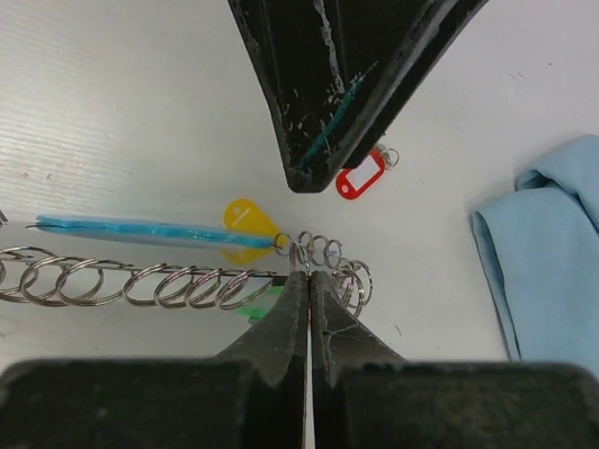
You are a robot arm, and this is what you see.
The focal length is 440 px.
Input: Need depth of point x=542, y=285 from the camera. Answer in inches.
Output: The depth is 14.1in.
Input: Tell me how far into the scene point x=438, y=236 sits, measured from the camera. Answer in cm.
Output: Its depth is about 35.2cm.
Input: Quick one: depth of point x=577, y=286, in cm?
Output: I'd say 35.9cm.
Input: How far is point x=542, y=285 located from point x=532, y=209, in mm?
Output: Close to 64mm.
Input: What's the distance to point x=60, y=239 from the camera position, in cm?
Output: About 22.7cm.
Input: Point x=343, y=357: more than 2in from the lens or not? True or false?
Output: true
